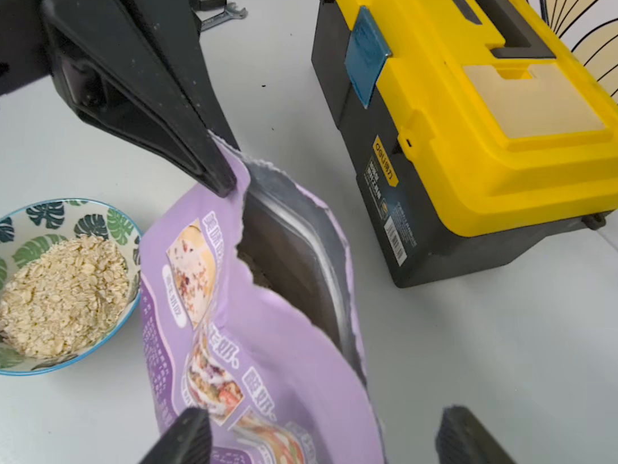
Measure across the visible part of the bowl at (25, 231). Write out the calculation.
True size ~ 12.0 cm
Edge pixels: (40, 202), (40, 373)
Size in pixels = 373 - 202 = 171 px
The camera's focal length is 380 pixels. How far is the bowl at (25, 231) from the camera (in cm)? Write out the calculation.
Distance = focal length * true size / size in pixels = 380 * 12.0 / 171 = 26.7 cm
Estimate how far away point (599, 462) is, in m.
0.331
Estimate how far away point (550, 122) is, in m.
0.272
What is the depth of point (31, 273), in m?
0.294
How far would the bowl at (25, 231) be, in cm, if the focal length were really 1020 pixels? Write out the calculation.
Distance = focal length * true size / size in pixels = 1020 * 12.0 / 171 = 71.6 cm
